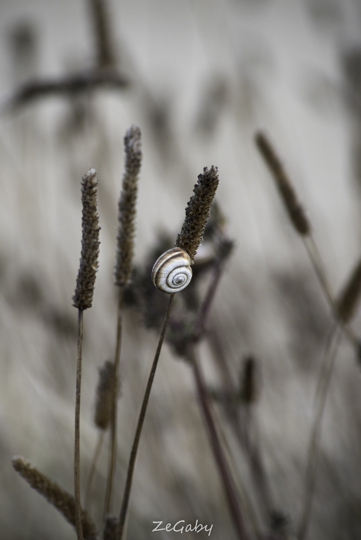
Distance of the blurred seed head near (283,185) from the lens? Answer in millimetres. 171
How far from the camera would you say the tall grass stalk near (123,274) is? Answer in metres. 0.132
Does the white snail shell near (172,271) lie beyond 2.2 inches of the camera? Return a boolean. True
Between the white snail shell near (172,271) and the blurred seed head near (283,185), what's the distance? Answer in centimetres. 8.3
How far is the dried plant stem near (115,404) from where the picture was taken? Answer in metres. 0.139
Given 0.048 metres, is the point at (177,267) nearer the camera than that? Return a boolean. False
